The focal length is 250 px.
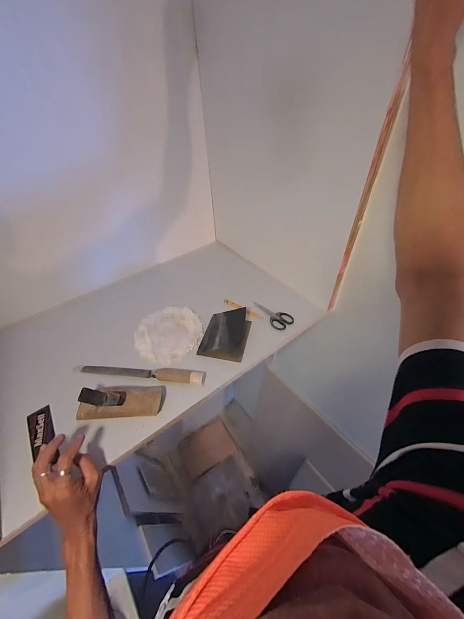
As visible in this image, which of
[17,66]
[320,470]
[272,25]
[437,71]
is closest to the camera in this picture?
[437,71]

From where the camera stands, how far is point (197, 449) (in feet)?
6.39

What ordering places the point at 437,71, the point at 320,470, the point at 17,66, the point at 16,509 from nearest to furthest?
the point at 437,71 < the point at 16,509 < the point at 17,66 < the point at 320,470

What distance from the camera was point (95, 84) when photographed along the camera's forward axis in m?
0.62

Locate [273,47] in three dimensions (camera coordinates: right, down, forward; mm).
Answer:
(115, -724, 680)

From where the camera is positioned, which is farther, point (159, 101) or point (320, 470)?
point (320, 470)

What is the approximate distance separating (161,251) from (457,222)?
842 millimetres

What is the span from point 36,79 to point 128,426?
2.487ft

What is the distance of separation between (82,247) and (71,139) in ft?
0.89

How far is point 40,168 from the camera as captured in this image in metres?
0.57

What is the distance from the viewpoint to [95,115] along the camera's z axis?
2.112ft

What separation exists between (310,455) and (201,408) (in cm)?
96.7

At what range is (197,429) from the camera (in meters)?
1.97

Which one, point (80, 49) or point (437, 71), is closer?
point (437, 71)

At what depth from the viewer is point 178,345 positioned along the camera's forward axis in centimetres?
63.2

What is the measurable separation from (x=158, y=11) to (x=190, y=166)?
335mm

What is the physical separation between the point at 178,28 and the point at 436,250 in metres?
0.81

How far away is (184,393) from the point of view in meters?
0.56

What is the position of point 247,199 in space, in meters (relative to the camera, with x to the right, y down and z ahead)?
(0.059, -0.420, 0.942)

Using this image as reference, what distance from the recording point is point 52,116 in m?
0.57

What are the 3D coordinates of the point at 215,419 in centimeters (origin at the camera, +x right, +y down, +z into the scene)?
(-13.6, 90.0, 202.1)

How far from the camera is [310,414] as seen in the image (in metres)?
1.26

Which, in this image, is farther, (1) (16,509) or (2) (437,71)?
(1) (16,509)
